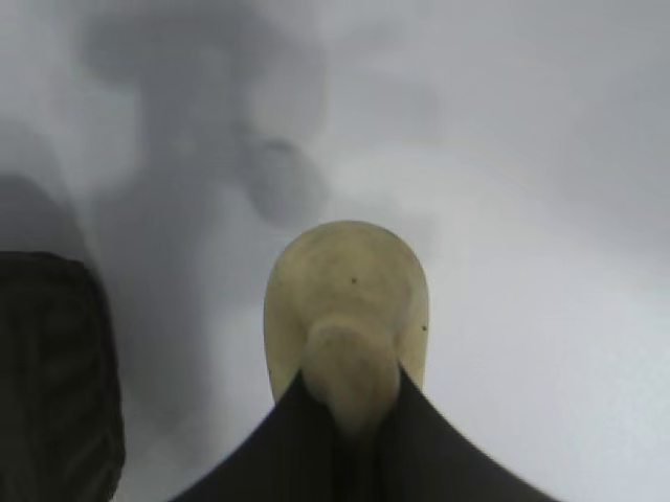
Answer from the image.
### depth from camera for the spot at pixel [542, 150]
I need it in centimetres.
It's about 27.4 cm away.

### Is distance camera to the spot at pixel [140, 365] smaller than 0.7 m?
Yes

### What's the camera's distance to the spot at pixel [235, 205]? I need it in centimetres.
I'd say 30.0 cm.

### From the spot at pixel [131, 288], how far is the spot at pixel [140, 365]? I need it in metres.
My estimate is 0.045 m.

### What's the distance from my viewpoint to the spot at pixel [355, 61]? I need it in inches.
11.4 in.

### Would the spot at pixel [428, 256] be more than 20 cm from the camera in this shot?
Yes

